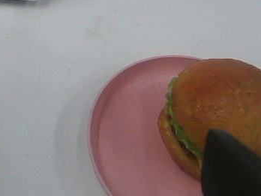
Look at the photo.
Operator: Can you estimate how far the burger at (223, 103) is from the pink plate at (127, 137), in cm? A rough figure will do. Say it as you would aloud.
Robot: twelve centimetres
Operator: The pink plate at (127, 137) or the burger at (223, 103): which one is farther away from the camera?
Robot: the pink plate
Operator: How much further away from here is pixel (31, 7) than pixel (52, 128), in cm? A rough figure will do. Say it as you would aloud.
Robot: twelve centimetres
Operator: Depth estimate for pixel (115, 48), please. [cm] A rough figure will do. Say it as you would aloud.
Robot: forty-eight centimetres
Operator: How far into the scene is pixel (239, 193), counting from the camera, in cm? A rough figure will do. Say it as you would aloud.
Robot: ten centimetres
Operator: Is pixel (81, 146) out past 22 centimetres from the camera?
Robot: yes
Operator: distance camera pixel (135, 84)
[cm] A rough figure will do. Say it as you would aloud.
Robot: forty-three centimetres
